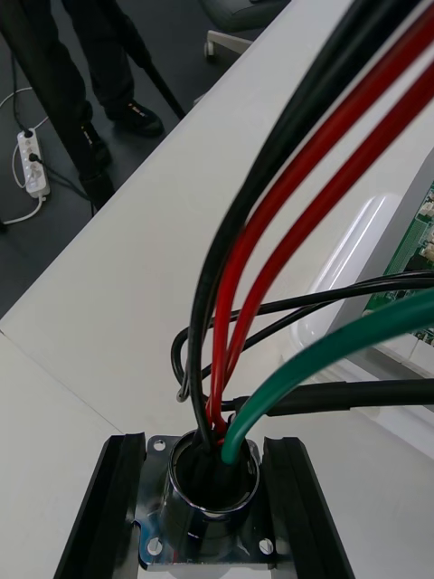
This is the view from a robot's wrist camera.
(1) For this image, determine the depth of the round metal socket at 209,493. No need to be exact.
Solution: 8 cm.
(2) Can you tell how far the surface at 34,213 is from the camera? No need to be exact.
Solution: 124 cm.
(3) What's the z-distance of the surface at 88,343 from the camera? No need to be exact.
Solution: 35 cm.
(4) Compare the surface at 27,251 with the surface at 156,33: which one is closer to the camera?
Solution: The surface at 27,251.
